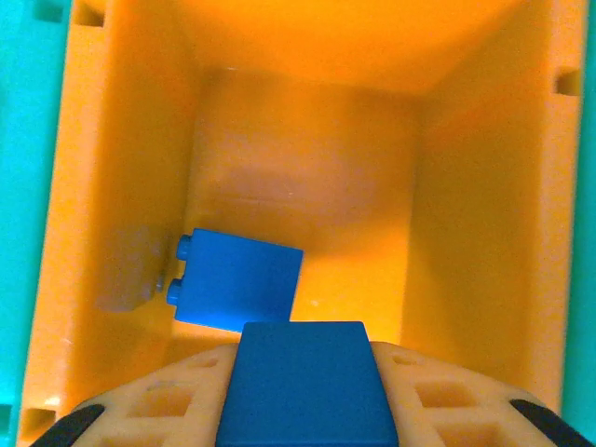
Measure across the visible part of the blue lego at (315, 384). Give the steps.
Actual size ≈ 3.1 cm
Opposite edges: (230, 384), (381, 384)
Size in pixels = 381 − 230 = 151 px
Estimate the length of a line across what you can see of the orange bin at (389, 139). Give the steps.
Actual size ≈ 11.9 cm
Opposite edges: (48, 221), (570, 221)
Size in pixels = 570 − 48 = 522 px
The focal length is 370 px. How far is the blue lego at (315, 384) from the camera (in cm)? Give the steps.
Depth = focal length × actual size ÷ size in pixels = 370 × 3.1 ÷ 151 = 7.6 cm
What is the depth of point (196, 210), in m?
0.151
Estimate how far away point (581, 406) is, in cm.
8.5
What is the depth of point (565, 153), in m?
0.087
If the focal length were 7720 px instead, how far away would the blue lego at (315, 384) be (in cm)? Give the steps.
Depth = focal length × actual size ÷ size in pixels = 7720 × 3.1 ÷ 151 = 158.5 cm
